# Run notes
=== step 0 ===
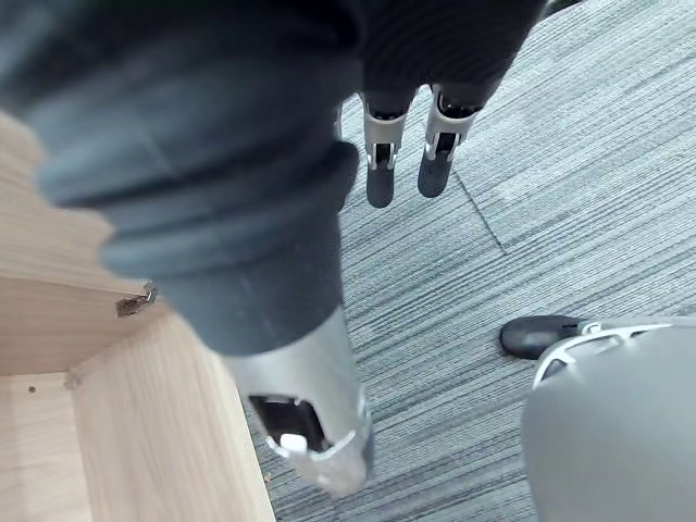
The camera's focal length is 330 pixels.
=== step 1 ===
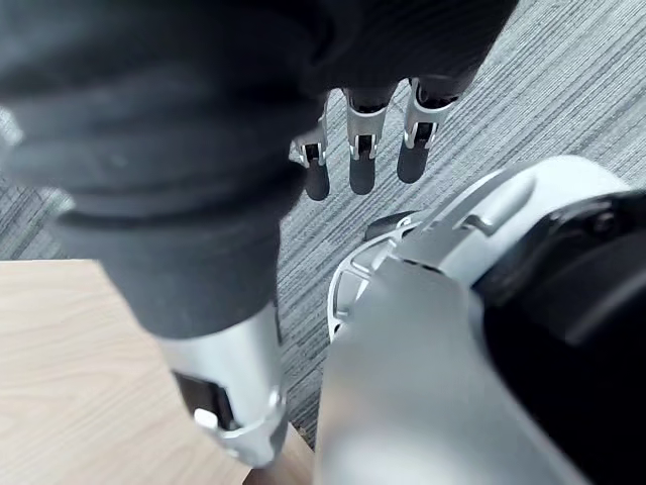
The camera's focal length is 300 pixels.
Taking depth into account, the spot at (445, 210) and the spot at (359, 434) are 0.13 m apart.
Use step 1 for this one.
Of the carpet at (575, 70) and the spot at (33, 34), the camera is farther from the carpet at (575, 70).
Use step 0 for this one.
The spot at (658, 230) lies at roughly 0.49 m from the camera.
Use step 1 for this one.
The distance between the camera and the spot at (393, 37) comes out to 0.06 m.
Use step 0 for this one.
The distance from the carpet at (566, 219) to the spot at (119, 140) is 0.63 m.
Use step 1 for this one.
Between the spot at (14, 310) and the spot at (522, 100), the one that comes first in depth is the spot at (14, 310).
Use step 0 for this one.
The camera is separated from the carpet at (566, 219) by 0.53 m.
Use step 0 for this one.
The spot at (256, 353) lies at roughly 0.06 m from the camera.
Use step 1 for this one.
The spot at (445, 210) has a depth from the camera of 0.18 m.
